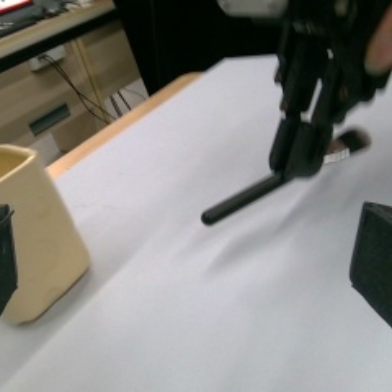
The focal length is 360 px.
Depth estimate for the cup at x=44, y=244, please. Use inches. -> 9.5 in
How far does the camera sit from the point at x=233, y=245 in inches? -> 11.0 in
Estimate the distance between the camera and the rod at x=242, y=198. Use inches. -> 10.3 in
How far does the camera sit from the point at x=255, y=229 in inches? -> 11.3 in
